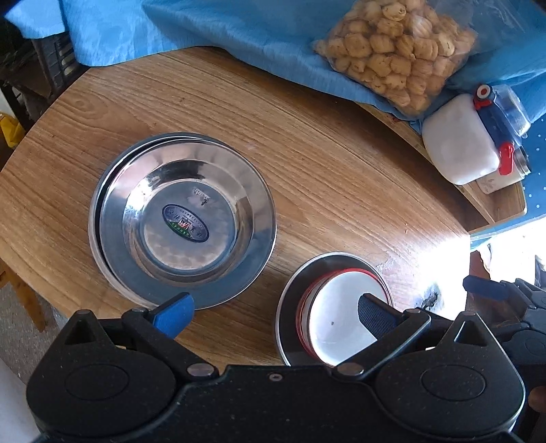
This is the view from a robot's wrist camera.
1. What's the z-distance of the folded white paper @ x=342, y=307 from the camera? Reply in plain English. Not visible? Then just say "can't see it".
can't see it
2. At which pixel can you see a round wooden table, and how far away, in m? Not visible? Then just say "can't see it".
x=324, y=153, 0.312m
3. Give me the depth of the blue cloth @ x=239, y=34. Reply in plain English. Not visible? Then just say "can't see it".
The camera depth at the blue cloth @ x=239, y=34 is 0.239m.
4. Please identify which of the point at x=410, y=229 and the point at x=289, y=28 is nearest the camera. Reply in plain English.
In the comparison between the point at x=410, y=229 and the point at x=289, y=28, the closer to the camera is the point at x=289, y=28.
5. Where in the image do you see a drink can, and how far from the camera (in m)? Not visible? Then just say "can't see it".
can't see it
